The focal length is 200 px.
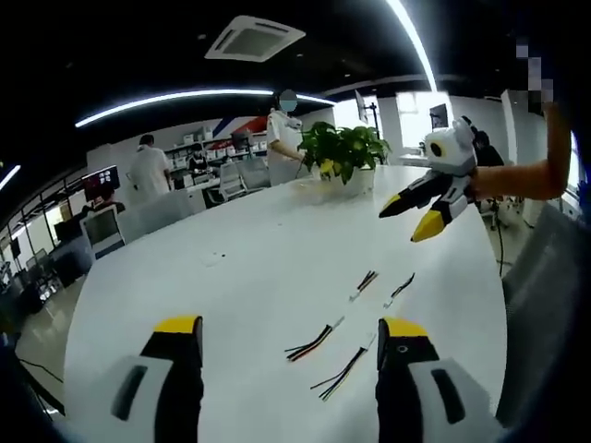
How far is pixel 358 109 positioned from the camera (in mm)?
1767

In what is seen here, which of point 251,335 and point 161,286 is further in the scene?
point 161,286

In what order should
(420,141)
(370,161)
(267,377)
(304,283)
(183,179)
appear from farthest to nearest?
1. (183,179)
2. (420,141)
3. (370,161)
4. (304,283)
5. (267,377)

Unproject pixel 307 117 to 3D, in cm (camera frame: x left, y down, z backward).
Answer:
(-48.8, -399.0, -615.5)

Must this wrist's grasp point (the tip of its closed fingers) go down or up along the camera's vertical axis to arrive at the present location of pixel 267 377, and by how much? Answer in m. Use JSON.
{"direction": "down", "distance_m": 0.114}

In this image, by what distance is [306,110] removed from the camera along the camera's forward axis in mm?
5914

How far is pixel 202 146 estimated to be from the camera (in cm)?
512.2

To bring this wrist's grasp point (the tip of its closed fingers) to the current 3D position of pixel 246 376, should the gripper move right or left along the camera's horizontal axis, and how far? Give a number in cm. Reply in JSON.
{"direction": "left", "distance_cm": 5.2}

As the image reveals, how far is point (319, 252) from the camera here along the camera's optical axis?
0.411 m

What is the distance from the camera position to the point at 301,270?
0.359m

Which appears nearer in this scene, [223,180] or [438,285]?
[438,285]

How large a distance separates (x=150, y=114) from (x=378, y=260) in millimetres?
5879

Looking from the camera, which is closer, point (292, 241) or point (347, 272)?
point (347, 272)

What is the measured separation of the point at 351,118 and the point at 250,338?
249.97 inches

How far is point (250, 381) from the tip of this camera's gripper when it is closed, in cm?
13.3

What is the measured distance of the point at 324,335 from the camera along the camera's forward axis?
0.707 feet

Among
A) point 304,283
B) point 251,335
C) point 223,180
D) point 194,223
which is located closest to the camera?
point 251,335

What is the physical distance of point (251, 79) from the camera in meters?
3.592

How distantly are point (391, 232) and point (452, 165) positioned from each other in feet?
0.865

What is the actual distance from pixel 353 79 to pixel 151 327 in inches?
233.91

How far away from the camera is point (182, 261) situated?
462mm

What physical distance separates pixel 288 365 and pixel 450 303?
9.45 inches

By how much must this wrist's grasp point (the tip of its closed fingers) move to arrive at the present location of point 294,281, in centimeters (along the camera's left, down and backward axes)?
(-0.2, 4.0, -20.9)

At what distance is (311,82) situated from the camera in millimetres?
4196

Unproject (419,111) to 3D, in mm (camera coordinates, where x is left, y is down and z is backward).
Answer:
(-3357, -3159, -3687)

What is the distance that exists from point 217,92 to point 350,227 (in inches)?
189.89

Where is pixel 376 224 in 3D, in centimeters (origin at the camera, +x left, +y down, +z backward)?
(-22.1, -1.2, -49.4)
